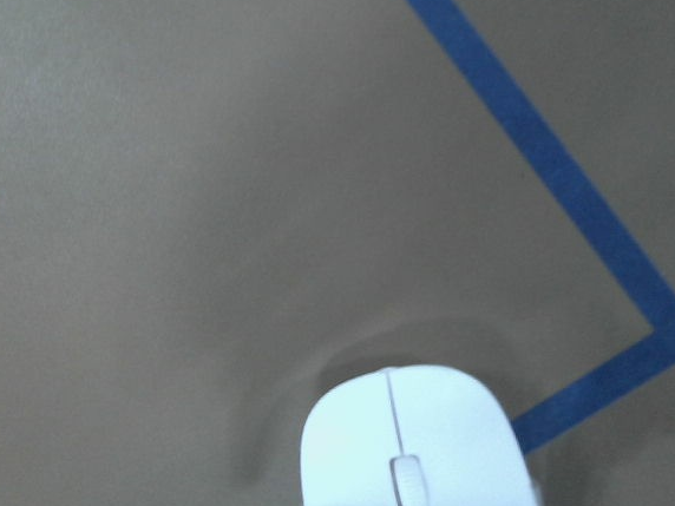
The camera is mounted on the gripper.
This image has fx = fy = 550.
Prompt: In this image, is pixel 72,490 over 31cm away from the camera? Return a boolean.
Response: False

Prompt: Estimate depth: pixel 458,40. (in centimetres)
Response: 16cm.

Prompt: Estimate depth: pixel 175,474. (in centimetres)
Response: 18cm.

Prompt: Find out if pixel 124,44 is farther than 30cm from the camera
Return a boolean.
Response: False

